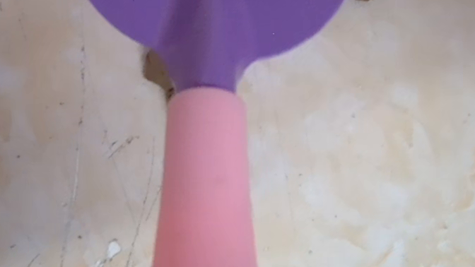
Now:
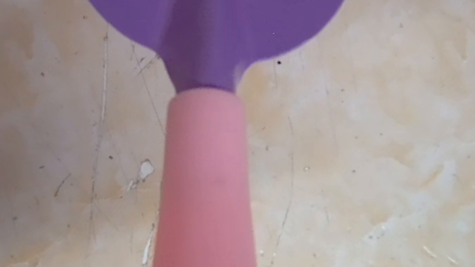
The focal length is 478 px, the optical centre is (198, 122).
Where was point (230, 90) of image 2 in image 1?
moved
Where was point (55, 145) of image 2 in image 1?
[27, 224]
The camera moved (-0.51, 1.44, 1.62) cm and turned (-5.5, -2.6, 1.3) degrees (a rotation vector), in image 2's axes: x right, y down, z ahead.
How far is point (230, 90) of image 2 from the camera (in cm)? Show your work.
Match in image 1: it moved, so can't triangulate
Depth ≈ 10.5 cm
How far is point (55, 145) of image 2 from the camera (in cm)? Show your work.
Match in image 1: (27, 224)
Lens distortion: small, but non-square pixels can throw off triangulation
Depth ≈ 20.1 cm
